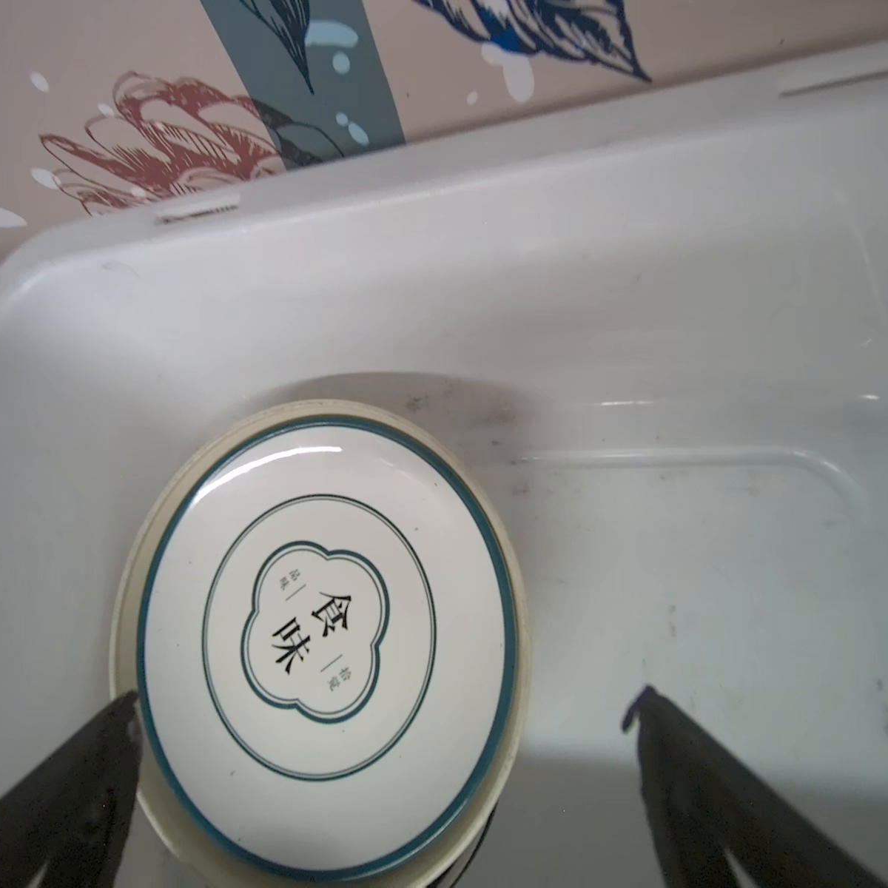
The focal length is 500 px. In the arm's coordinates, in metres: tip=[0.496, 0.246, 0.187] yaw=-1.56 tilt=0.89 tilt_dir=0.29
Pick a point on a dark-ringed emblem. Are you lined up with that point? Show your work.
Dark-ringed emblem: pixel (321, 615)
Where the gripper would land if lowered straight down: (479, 681)
Gap right in the image: about -0.073 m
Gap up in the image: about 0.026 m
Image right, in the arm's axes = (cos(yaw), sin(yaw)) = (cos(-1.56), sin(-1.56)) = (0.011, -1.000)
Image up, in the arm's axes = (-sin(yaw), cos(yaw)) = (1.000, 0.011)
Move = gap right * image right + gap up * image up = -0.073 * (0.011, -1.000) + 0.026 * (1.000, 0.011) = (0.025, 0.073) m
Goal = tip + move = (0.496, 0.246) + (0.025, 0.073) = (0.521, 0.319) m
Distance to move = sqrt(0.025^2 + 0.073^2) = 0.077 m
Lined up (within 0.02 m)? 0.077 >= 0.02, so no
